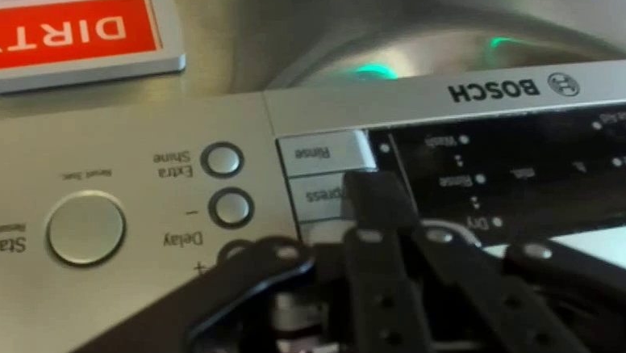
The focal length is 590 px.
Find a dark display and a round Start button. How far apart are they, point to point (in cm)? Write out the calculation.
Dark display: at (554, 162), depth ≈ 19.5 cm
Round Start button: at (85, 229), depth ≈ 16.2 cm
Offset in the image plane ≈ 14.6 cm
Depth offset = 19.5 − 16.2 = 3.3 cm
Distance = √(offset in the image plane² + depth offset²) = √(14.6² + 3.3²) = 15.0 cm
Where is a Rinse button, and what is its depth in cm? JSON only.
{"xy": [327, 153], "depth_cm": 18.4}
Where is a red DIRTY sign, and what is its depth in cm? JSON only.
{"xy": [46, 31], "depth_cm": 21.0}
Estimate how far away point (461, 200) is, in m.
0.182
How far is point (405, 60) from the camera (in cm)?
23.2
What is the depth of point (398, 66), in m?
0.230
